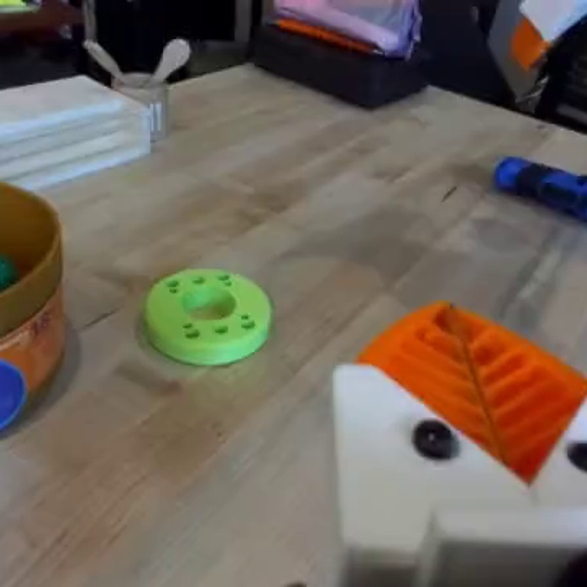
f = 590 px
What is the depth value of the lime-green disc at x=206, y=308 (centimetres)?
Roughly 43.6 cm.

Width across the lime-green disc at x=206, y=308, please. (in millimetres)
87 mm, roughly.

